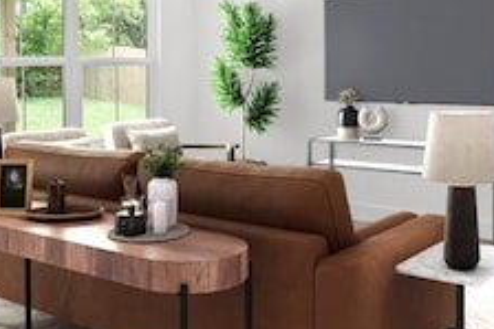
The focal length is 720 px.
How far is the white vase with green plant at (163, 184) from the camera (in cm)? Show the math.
Opposite edges: (161, 144), (161, 234)
Real span ≈ 30.7 cm
Span in pixels = 234 - 144 = 90 px
Distance from the camera = focal length · real span / span in pixels = 720 · 30.7 / 90 = 245.6 cm
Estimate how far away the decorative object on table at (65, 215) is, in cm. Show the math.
Opposite edges: (22, 215), (104, 211)
Real span ≈ 30.7 cm
Span in pixels = √((104 - 22)² + (215 - 211)²) = 82 px
Distance from the camera = focal length · real span / span in pixels = 720 · 30.7 / 82 = 269.6 cm
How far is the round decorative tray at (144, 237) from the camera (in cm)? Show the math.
Opposite edges: (108, 237), (191, 232)
Real span ≈ 27.5 cm
Span in pixels = √((191 - 108)² + (237 - 232)²) = 83 px
Distance from the camera = focal length · real span / span in pixels = 720 · 27.5 / 83 = 238.6 cm
